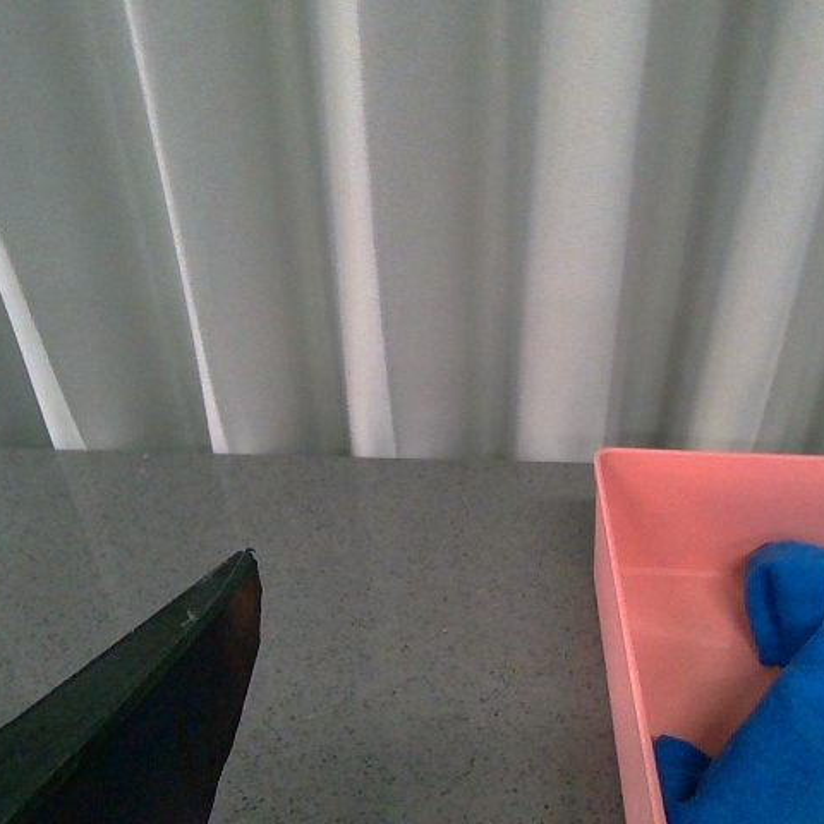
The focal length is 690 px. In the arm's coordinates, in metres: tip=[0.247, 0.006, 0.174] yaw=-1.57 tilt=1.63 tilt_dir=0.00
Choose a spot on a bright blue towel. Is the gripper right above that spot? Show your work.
Bright blue towel: at (797, 764)
Going straight down, the gripper lands: below the image
Gap right in the image ≈ 0.143 m
Gap up in the image ≈ 0.138 m
Image right, in the arm's axes = (cos(yaw), sin(yaw)) = (cos(-1.57), sin(-1.57)) = (0.001, -1.000)
Image up, in the arm's axes = (-sin(yaw), cos(yaw)) = (1.000, 0.001)
Move = gap right × image right + gap up × image up = 0.143 × (0.001, -1.000) + 0.138 × (1.000, 0.001) = (0.138, -0.143) m
Goal = tip + move = (0.247, 0.006) + (0.138, -0.143) = (0.385, -0.137) m
Distance to move = √(0.138² + (-0.143)²) = 0.199 m
Lined up (within 0.02 m)? 0.199 ≥ 0.02, so no
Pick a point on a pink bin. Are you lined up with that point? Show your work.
Pink bin: at (684, 515)
Going straight down, the gripper lands: below the image
Gap right in the image ≈ 0.143 m
Gap up in the image ≈ 0.343 m
Image right, in the arm's axes = (cos(yaw), sin(yaw)) = (cos(-1.57), sin(-1.57)) = (0.001, -1.000)
Image up, in the arm's axes = (-sin(yaw), cos(yaw)) = (1.000, 0.001)
Move = gap right × image right + gap up × image up = 0.143 × (0.001, -1.000) + 0.343 × (1.000, 0.001) = (0.343, -0.143) m
Goal = tip + move = (0.247, 0.006) + (0.343, -0.143) = (0.590, -0.137) m
Distance to move = √(0.343² + (-0.143)²) = 0.372 m
Lined up (within 0.02 m)? 0.372 ≥ 0.02, so no
